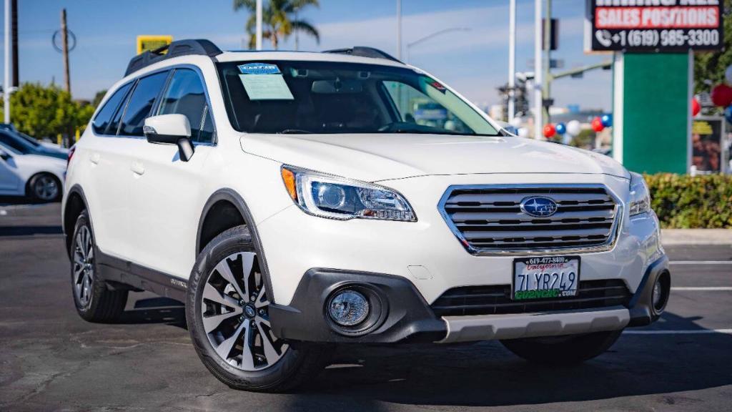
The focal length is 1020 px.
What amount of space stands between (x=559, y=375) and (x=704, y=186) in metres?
11.0

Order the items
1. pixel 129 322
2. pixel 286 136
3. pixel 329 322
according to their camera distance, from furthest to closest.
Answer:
pixel 129 322, pixel 286 136, pixel 329 322

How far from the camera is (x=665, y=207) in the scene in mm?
15977

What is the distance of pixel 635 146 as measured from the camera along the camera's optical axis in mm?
20031

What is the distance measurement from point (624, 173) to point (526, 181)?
0.79m

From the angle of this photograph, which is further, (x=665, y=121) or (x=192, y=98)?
(x=665, y=121)

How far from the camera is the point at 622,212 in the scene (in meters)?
4.97

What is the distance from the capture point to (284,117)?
227 inches

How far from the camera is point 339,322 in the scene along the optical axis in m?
4.48

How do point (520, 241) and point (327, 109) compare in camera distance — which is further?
point (327, 109)

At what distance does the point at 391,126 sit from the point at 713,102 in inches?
919

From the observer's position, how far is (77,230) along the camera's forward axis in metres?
7.52

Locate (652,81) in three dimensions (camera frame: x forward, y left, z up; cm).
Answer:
(1984, -559, 244)

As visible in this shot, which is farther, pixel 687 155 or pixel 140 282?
pixel 687 155

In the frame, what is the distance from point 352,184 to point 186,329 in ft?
10.1

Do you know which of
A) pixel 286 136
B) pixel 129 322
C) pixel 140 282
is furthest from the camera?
pixel 129 322

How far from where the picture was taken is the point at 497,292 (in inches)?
181

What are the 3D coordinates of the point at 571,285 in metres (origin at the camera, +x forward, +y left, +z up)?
(4.73, -0.96, -0.37)

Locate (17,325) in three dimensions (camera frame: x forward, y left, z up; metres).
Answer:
(7.22, 2.48, -0.85)

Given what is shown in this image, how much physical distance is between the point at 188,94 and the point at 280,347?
2000 mm

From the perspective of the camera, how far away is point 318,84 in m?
6.12

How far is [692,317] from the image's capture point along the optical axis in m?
7.79

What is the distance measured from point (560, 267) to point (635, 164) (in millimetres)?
16026
